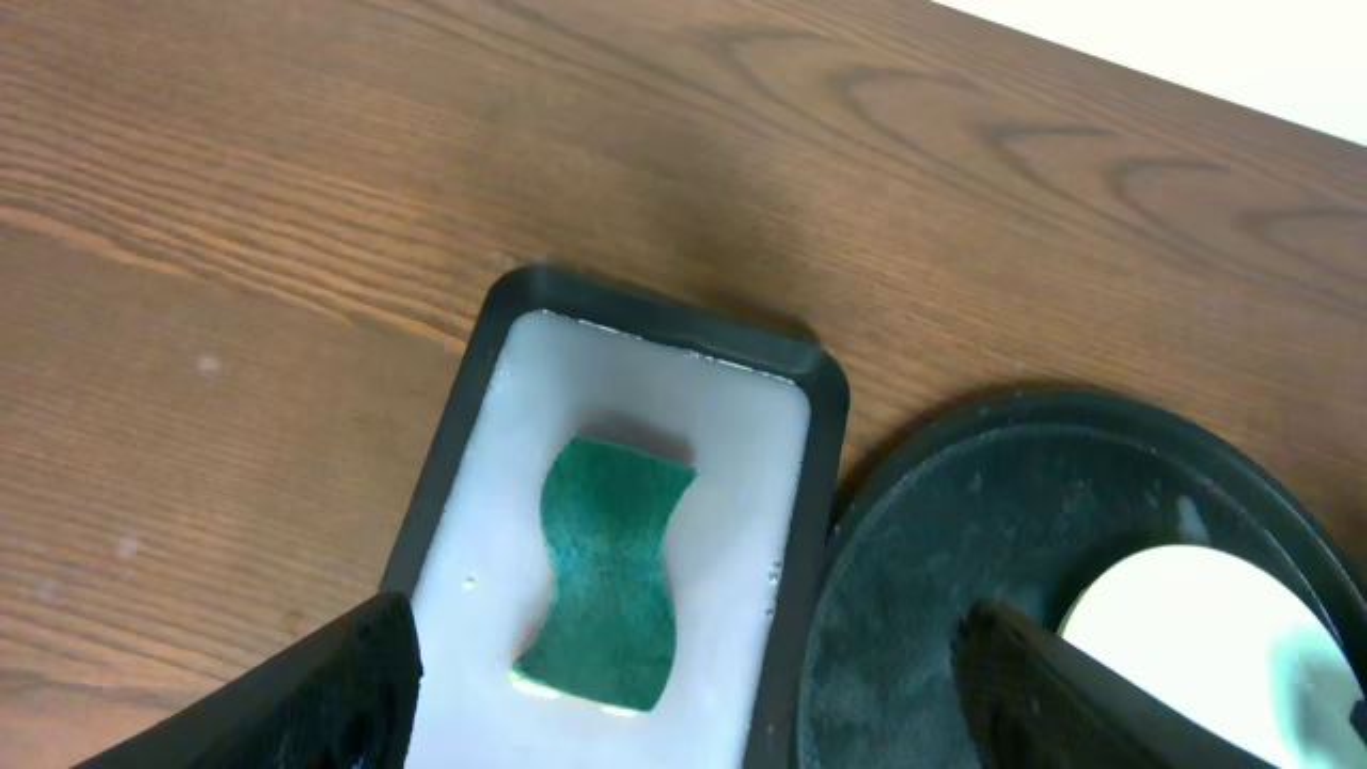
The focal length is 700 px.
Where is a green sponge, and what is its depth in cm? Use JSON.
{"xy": [601, 654], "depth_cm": 30.5}
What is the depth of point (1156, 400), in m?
0.424
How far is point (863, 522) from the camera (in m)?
0.363
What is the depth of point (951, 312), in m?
0.420
